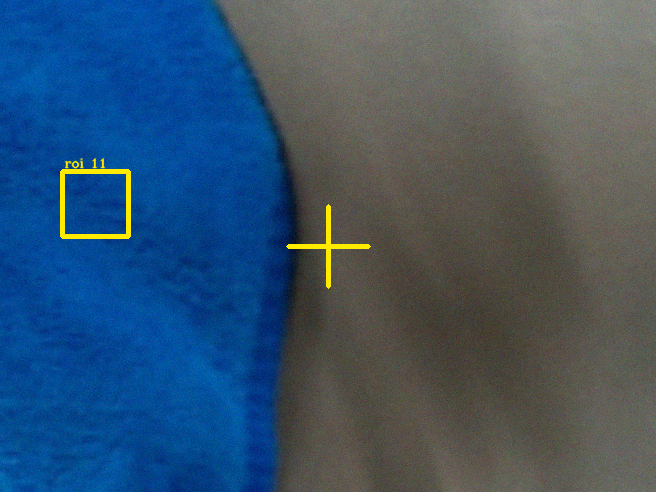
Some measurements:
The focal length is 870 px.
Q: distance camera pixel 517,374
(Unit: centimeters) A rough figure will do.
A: About 15 cm
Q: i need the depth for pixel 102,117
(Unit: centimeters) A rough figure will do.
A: About 15 cm
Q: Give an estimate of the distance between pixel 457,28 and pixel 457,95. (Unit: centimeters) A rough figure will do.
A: About 1 cm
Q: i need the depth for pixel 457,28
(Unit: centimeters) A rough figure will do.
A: About 14 cm
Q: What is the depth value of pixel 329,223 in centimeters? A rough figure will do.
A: About 15 cm
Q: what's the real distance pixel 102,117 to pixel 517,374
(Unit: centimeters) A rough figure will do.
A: About 8 cm
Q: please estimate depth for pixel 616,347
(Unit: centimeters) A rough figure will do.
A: About 14 cm
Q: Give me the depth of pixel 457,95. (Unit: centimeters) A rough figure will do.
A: About 14 cm
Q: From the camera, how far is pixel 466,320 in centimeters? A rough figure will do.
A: About 15 cm
